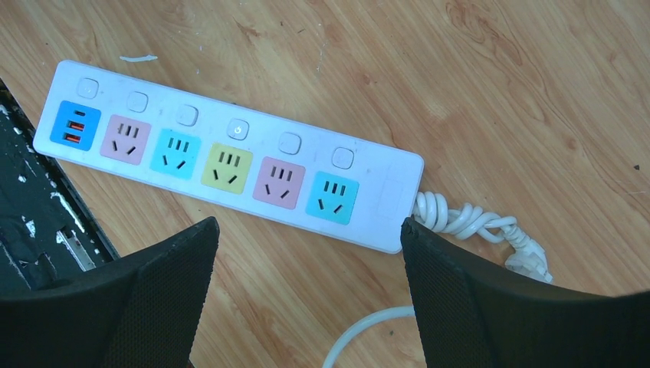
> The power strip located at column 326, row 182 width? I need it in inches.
3.0
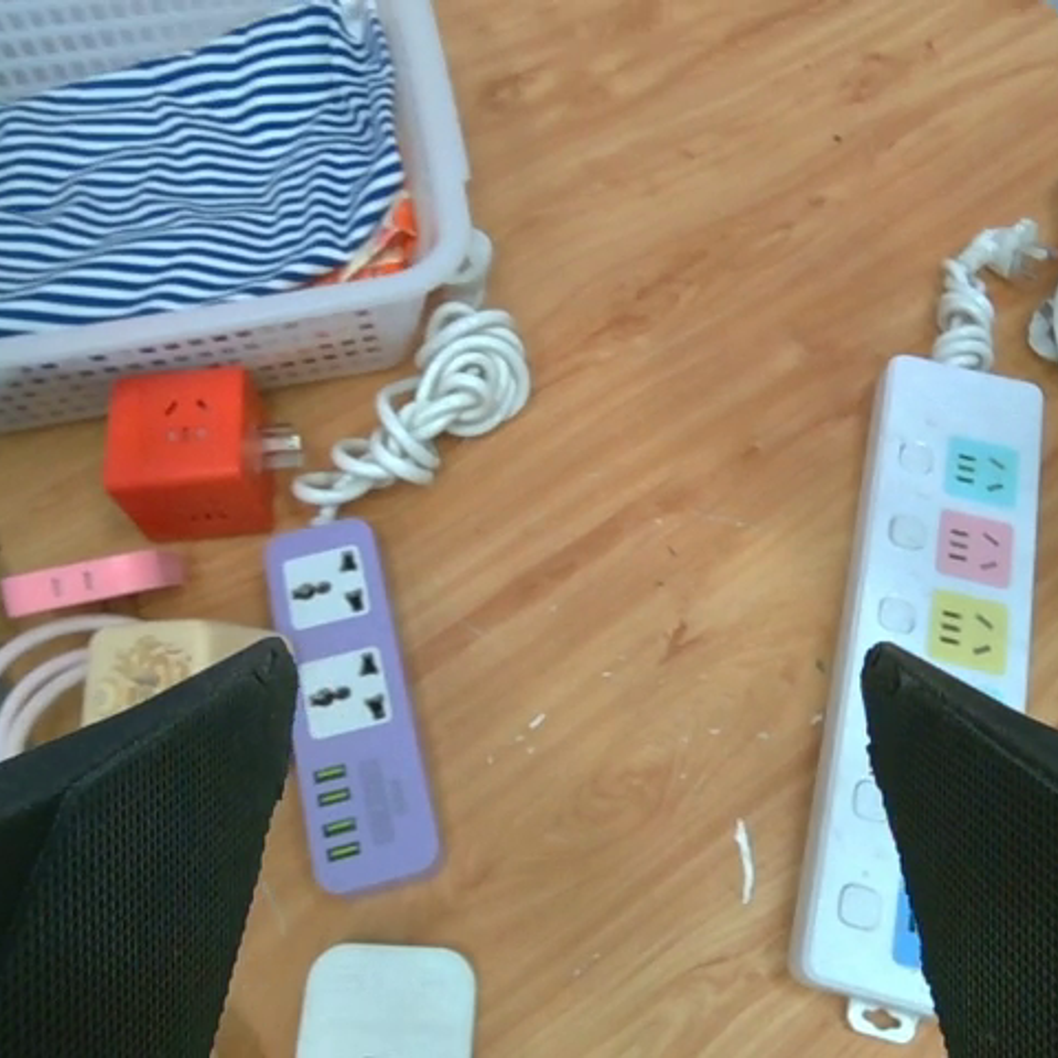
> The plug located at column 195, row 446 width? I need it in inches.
3.4
